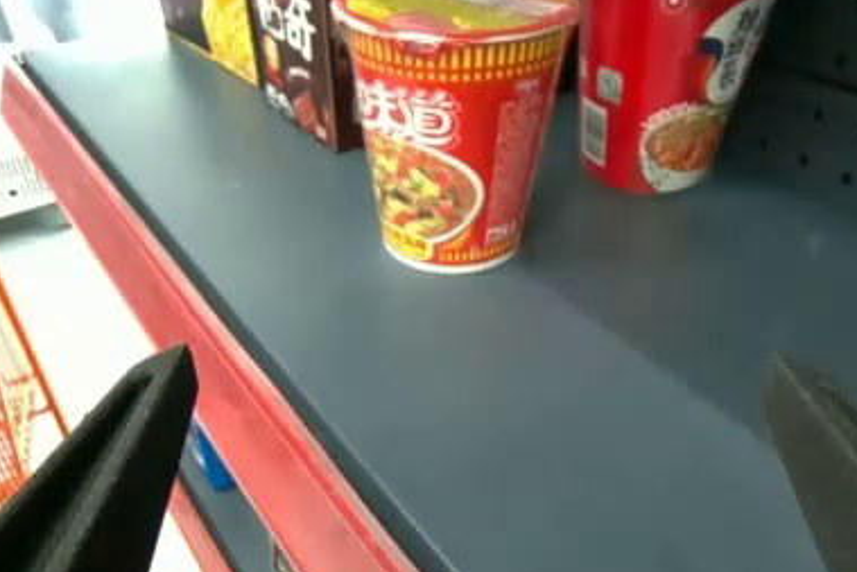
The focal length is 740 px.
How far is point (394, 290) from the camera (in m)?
0.37
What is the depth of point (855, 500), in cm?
9.6
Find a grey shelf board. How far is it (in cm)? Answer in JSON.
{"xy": [527, 396], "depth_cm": 31.6}
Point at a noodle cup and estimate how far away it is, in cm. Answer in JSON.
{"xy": [457, 48], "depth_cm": 29.5}
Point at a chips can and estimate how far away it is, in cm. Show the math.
Pixel: (668, 37)
Endpoints: (582, 91), (738, 91)
Size in the image = 738 − 582 = 156 px
Physical size ≈ 8.2 cm
Distance from the camera = focal length × physical size / size in the image = 740 × 8.2 / 156 = 38.9 cm
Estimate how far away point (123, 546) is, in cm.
9.3
